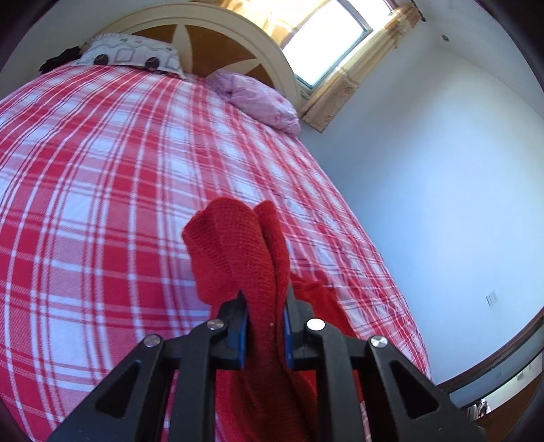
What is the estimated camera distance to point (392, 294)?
625 mm

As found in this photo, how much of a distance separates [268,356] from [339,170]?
2161mm

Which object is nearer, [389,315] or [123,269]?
[123,269]

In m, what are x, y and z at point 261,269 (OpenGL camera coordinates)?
(-0.002, -0.019, -0.104)

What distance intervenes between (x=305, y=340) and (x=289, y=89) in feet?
5.608

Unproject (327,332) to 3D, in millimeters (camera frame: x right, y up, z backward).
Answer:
(24, -39, -71)

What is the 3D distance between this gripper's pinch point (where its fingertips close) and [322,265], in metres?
0.345

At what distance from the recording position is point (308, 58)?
124.1cm

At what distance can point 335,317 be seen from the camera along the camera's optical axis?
0.322m

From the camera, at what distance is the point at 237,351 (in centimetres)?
7.0

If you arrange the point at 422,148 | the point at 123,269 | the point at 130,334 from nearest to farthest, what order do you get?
the point at 130,334 → the point at 123,269 → the point at 422,148

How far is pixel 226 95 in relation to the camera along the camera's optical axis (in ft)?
3.009

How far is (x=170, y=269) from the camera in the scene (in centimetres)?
23.0

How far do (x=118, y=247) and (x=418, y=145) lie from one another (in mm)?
2053

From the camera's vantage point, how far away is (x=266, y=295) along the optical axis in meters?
0.098

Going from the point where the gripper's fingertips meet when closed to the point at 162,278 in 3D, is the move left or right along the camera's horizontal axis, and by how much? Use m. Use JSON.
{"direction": "left", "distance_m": 0.119}

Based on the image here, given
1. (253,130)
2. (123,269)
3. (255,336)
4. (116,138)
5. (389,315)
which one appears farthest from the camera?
(253,130)

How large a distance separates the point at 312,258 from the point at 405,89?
7.268 feet

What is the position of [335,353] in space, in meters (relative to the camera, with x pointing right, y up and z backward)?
(0.024, -0.042, -0.060)

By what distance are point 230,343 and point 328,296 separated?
0.314m

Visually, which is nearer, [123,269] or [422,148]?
[123,269]

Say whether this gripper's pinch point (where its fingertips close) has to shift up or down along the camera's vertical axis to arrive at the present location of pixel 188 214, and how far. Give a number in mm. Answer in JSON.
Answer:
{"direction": "up", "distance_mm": 61}

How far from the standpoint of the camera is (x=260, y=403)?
0.245 ft

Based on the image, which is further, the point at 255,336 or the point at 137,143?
the point at 137,143

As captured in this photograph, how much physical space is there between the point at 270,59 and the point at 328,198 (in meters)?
1.148

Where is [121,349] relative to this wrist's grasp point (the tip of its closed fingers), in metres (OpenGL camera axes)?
(-0.138, -0.078, -0.009)

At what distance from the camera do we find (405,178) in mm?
1438
